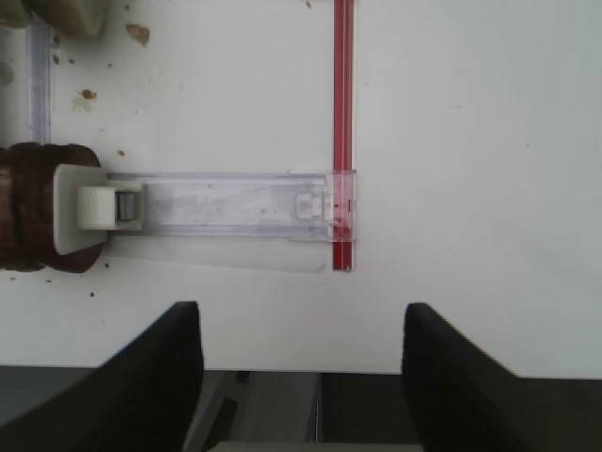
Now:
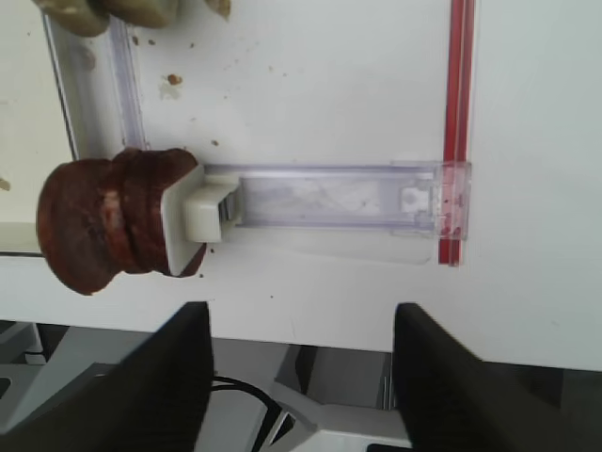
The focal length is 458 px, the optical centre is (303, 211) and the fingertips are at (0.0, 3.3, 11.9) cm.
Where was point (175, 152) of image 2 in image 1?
[77, 146]
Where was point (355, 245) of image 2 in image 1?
[254, 253]
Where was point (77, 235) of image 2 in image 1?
out of view
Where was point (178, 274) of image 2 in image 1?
[64, 255]
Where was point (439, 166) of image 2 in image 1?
[329, 172]
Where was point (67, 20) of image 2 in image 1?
out of view
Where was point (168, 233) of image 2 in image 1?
[58, 212]
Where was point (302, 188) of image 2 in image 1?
[204, 197]
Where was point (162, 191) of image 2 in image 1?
[56, 168]
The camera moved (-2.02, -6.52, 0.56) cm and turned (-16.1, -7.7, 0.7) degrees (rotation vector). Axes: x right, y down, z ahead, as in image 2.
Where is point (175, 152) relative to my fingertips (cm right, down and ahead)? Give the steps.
Match in image 1: (77, 146)
Lens distortion: small
With the camera's turn undone = (77, 146) rotated by (16.1, 7.7, -0.7) degrees = (133, 16)
Shift in y = 16 − 152 = -136 px
Pixels from centre = 16 − 211 = -195 px
Depth = (focal length × move down − pixels from centre × move ahead) ÷ shift = (458 × (-6.52) − (-195) × 0.56) ÷ (-136) = (-2986.16 − (-109.2)) ÷ (-136) = -2876.96 ÷ (-136) = 21.2 cm
Right of the camera = (x − centre x) × depth ÷ focal length = (175 − 303) × 21.2 ÷ 458 = -5.9 cm
Down from the camera = (y − centre y) × depth ÷ focal length = (152 − 211) × 21.2 ÷ 458 = -2.7 cm
Offset = (right, down, depth) − fingertips = (-5.9, -2.7, 21.2) − (0.0, 3.3, 11.9) = (-5.9, -6.0, 9.3) cm
Between the fingers? no
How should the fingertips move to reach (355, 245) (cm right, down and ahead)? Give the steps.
Match in image 1: (254, 253)
Lens distortion: small
With the camera's turn undone = (254, 253) rotated by (16.1, 7.7, -0.7) degrees = (316, 123)
Shift in y = 123 − 245 = -122 px
Pixels from centre = 123 − 211 = -88 px
Depth = (focal length × move down − pixels from centre × move ahead) ÷ shift = (458 × (-6.52) − (-88) × 0.56) ÷ (-122) = (-2986.16 − (-49.28)) ÷ (-122) = -2936.88 ÷ (-122) = 24.1 cm
Right of the camera = (x − centre x) × depth ÷ focal length = (355 − 303) × 24.1 ÷ 458 = 2.7 cm
Down from the camera = (y − centre y) × depth ÷ focal length = (245 − 211) × 24.1 ÷ 458 = 1.8 cm
Offset = (right, down, depth) − fingertips = (2.7, 1.8, 24.1) − (0.0, 3.3, 11.9) = (2.7, -1.5, 12.2) cm
Between the fingers? no
